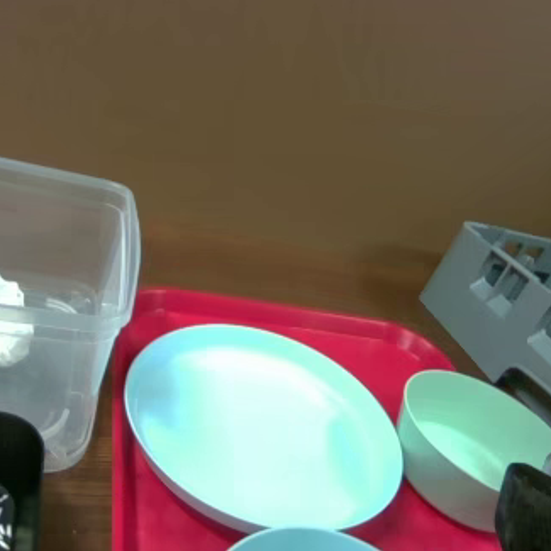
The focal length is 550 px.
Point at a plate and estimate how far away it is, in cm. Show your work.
Pixel: (261, 429)
Endpoints: (133, 428), (394, 428)
Size in the image = 394 − 133 = 261 px
Actual size ≈ 17.6 cm
Distance from the camera = focal length × actual size / size in the image = 550 × 17.6 / 261 = 37.1 cm
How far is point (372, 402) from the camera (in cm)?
39.6
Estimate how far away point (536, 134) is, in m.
0.650
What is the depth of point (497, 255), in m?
0.545
